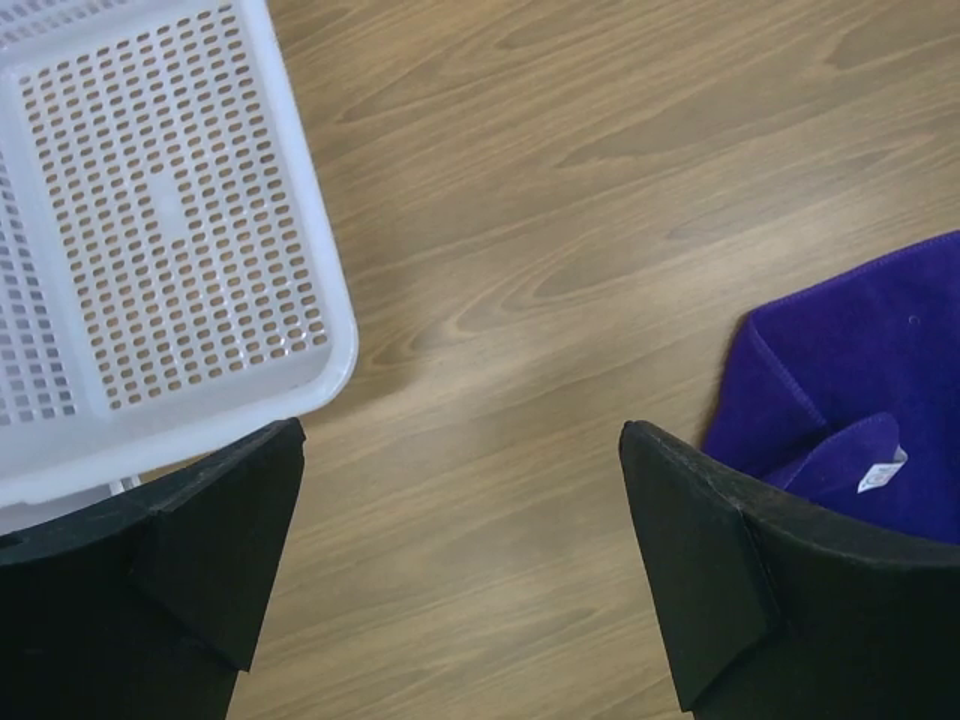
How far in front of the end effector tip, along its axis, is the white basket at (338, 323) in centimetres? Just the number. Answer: 12.7
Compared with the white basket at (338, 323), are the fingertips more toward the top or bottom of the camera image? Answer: bottom
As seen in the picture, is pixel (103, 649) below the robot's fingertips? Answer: yes
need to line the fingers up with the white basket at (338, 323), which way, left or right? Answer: left
